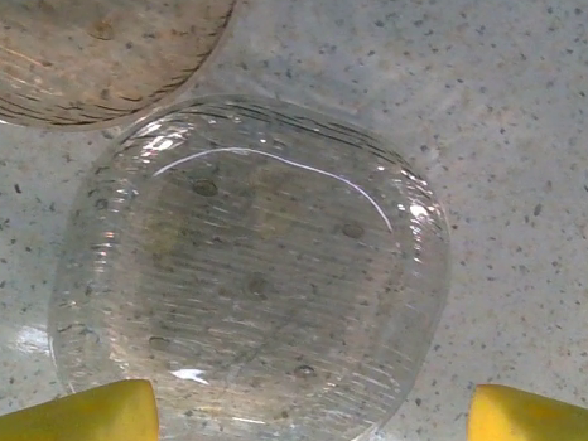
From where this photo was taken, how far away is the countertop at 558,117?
0.211 meters

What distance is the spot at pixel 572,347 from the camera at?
0.240 meters

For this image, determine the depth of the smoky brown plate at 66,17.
0.168 meters

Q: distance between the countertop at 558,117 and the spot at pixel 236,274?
0.154 meters

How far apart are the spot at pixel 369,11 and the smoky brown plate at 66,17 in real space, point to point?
0.108 meters

